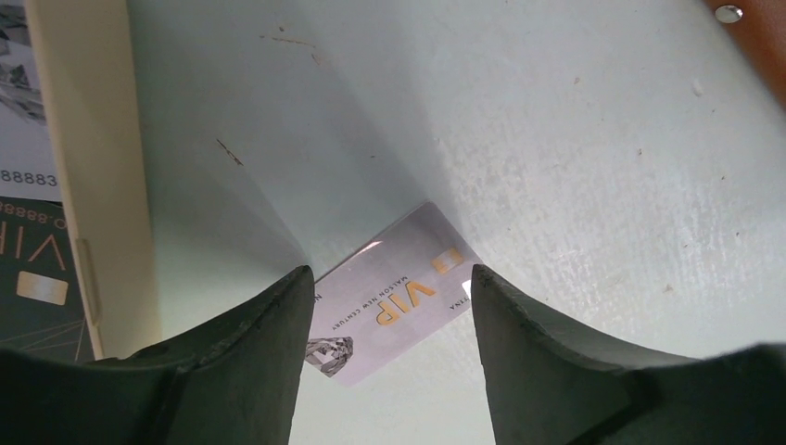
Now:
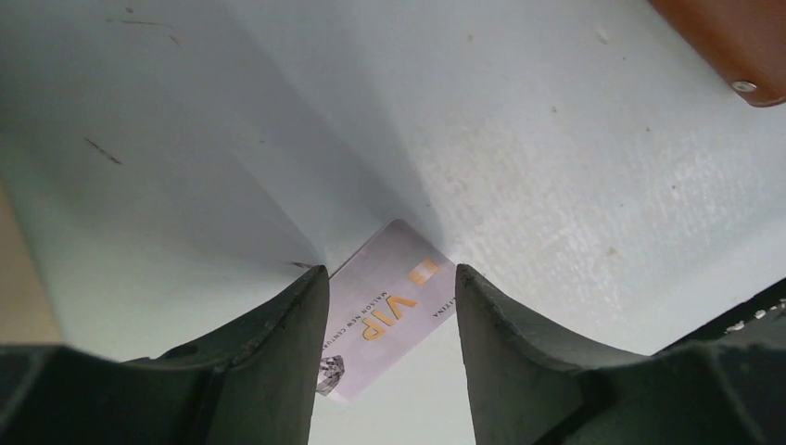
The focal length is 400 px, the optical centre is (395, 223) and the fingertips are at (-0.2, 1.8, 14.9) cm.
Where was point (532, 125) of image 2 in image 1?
[617, 164]
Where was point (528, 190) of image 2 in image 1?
[601, 223]
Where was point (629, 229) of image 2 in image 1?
[689, 269]
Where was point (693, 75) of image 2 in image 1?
[776, 131]
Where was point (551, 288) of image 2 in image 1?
[606, 318]
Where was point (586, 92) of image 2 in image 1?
[672, 138]
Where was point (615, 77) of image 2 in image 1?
[702, 127]
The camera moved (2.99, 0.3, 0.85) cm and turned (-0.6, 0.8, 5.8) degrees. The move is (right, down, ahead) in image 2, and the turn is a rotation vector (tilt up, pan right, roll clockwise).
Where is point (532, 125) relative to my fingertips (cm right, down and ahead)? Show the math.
Match in image 1: (617, 164)
Lens distortion: small
With the camera's turn undone = (617, 164) rotated by (0.6, -0.8, -5.8) degrees = (603, 138)
Parallax in x = 603 - 532 = 71 px
Pixels from centre = 603 - 395 = 208 px
Depth = (focal length * move right - pixels from centre * move ahead) / parallax = (400 * 2.99 - 208 * 0.85) / 71 = (1196 - 176.8) / 71 = 1019.2 / 71 = 14.4 cm
Right of the camera = (x - centre x) * depth / focal length = (532 - 395) * 14.4 / 400 = 4.9 cm
Down from the camera = (y - centre y) * depth / focal length = (125 - 223) * 14.4 / 400 = -3.5 cm
Offset = (right, down, depth) - fingertips = (4.9, -3.5, 14.4) - (-0.2, 1.8, 14.9) = (5.1, -5.3, -0.5) cm
Between the fingers? no
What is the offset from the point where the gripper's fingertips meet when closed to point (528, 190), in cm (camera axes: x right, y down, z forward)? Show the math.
Match in image 1: (601, 223)
Lens distortion: small
With the camera's turn undone = (601, 223) rotated by (0.6, -0.8, -5.8) degrees = (593, 198)
Parallax in x = 593 - 528 = 65 px
Pixels from centre = 593 - 395 = 198 px
Depth = (focal length * move right - pixels from centre * move ahead) / parallax = (400 * 2.99 - 198 * 0.85) / 65 = (1196 - 168.3) / 65 = 1027.7 / 65 = 15.8 cm
Right of the camera = (x - centre x) * depth / focal length = (528 - 395) * 15.8 / 400 = 5.3 cm
Down from the camera = (y - centre y) * depth / focal length = (190 - 223) * 15.8 / 400 = -1.3 cm
Offset = (right, down, depth) - fingertips = (5.3, -1.3, 15.8) - (-0.2, 1.8, 14.9) = (5.5, -3.1, 0.9) cm
Between the fingers? no
